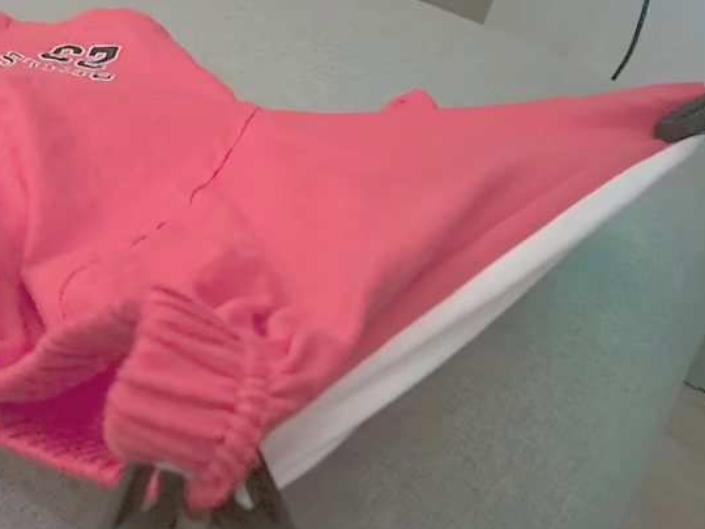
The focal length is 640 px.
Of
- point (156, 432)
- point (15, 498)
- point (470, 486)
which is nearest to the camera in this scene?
point (156, 432)

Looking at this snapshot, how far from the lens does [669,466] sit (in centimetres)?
79.2

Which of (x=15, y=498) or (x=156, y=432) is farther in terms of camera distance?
(x=15, y=498)

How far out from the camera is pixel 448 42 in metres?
0.530

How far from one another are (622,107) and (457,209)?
0.130 meters

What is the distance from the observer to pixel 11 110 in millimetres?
232

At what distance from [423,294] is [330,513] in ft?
0.226

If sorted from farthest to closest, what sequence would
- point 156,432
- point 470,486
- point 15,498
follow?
point 470,486
point 15,498
point 156,432

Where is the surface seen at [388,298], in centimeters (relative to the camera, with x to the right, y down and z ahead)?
(0.9, 0.9, 17.3)

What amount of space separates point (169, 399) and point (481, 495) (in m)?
0.167

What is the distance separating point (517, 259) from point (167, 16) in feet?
1.071

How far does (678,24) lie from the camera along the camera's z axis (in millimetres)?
1000

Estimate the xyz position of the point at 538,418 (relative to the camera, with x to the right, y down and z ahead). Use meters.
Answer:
(0.069, 0.059, 0.258)

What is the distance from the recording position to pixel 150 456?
2.92 inches

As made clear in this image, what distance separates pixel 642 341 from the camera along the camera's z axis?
0.324 m

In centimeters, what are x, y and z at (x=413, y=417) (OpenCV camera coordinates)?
(2.1, 5.2, 22.5)

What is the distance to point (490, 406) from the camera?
24.8 centimetres

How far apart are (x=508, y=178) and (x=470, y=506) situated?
0.110 m

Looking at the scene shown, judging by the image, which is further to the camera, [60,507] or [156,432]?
[60,507]

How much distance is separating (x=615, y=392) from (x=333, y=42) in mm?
290

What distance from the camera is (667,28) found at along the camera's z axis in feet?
3.303

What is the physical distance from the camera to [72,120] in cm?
24.1
